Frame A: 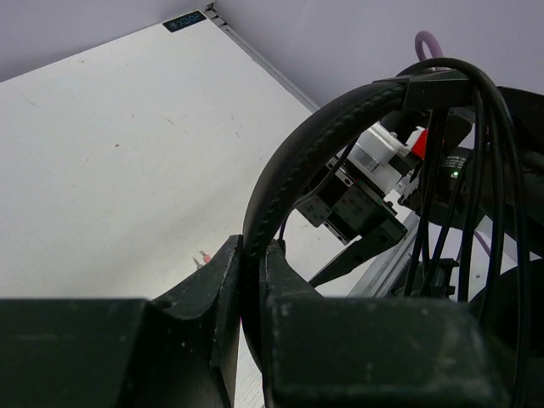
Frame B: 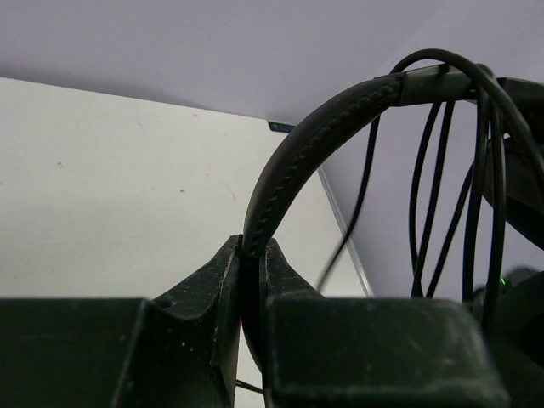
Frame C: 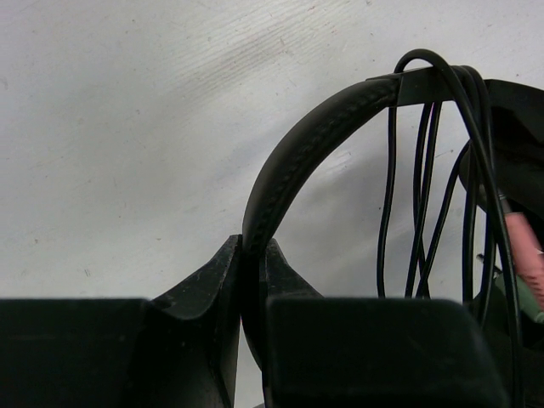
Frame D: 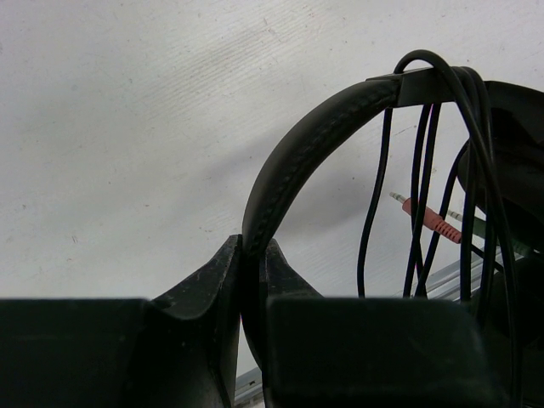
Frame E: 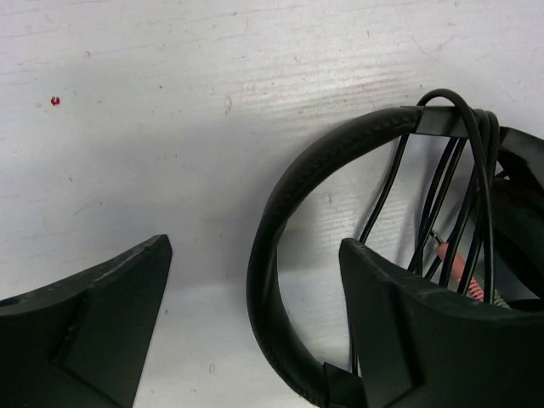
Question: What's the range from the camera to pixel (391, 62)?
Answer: ~16.5 cm

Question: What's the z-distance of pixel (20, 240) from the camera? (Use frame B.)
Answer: ~46.7 cm

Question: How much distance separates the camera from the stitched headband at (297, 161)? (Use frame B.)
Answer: ~11.0 cm

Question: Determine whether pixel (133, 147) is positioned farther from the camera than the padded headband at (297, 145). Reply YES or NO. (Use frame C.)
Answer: YES

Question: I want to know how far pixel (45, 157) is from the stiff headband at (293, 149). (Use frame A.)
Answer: ~58.1 cm

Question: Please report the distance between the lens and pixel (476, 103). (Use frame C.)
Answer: ~11.5 cm

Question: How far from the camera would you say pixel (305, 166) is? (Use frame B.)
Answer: ~11.1 cm

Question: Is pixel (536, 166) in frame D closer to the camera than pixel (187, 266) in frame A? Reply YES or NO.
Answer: YES

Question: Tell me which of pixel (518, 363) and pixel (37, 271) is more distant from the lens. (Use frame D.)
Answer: Pixel (37, 271)

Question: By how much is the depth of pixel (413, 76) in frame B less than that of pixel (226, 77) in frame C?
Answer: 12.8 cm

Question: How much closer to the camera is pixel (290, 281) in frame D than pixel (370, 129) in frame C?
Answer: 16.6 cm

